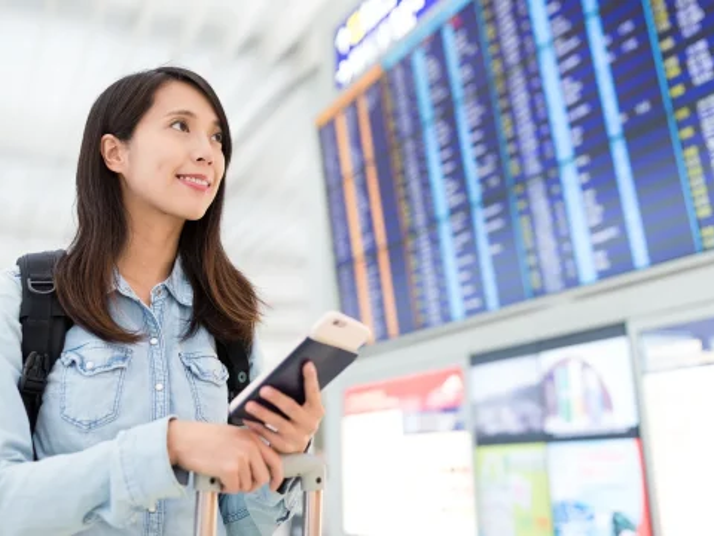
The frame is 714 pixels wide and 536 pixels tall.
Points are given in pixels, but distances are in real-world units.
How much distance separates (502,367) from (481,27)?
1.37m

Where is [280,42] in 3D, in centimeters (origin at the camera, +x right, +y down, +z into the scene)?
(-59, -173, 568)

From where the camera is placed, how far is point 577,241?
257 centimetres

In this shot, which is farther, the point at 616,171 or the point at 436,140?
the point at 436,140

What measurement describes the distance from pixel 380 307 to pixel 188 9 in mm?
2998

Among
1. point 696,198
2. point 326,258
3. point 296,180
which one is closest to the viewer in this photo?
point 696,198

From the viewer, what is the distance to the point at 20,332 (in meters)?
1.06

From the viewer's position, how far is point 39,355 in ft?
3.43

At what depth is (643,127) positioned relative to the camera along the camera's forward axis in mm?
2331

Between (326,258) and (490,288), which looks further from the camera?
(326,258)

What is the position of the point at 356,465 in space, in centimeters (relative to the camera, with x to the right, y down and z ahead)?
(0, 101, 381)

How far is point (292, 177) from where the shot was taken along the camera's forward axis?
8415 millimetres

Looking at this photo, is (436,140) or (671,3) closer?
(671,3)

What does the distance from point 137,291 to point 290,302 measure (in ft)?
45.3

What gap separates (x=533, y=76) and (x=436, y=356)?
1267mm

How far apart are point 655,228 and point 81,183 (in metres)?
1.73

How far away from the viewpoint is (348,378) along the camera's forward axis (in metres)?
4.04

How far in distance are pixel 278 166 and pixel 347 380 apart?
14.5 feet

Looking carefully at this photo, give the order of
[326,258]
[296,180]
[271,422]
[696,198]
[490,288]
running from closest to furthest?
[271,422]
[696,198]
[490,288]
[326,258]
[296,180]

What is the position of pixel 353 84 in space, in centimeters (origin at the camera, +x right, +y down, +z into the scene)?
(-2, -98, 396)

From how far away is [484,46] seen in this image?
3.02m

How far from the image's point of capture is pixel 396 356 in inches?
145

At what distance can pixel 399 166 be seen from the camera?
139 inches
